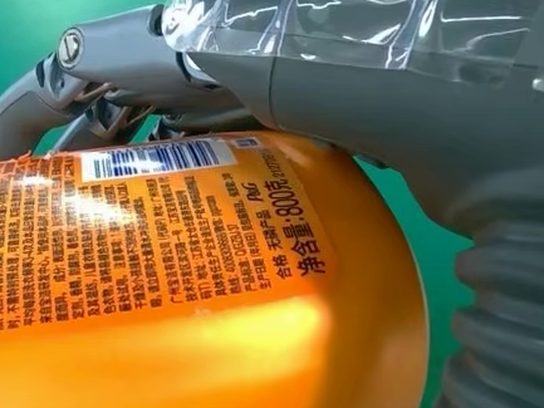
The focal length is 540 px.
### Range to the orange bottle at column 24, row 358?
Approximately 8.0 cm.

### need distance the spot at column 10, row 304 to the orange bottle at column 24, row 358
Approximately 0.9 cm.

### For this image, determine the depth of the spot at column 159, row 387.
Approximately 8.5 cm.

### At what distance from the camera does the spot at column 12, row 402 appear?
Approximately 7.8 cm.

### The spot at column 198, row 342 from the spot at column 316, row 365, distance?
Approximately 2.1 cm.

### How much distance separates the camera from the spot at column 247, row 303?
Approximately 9.1 cm.

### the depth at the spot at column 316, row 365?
Approximately 9.3 cm.

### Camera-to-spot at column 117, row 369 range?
Approximately 8.3 cm.

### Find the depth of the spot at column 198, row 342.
Approximately 8.7 cm.

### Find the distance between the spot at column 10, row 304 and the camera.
Approximately 8.3 cm.

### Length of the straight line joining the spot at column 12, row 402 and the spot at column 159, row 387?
Approximately 2.3 cm.

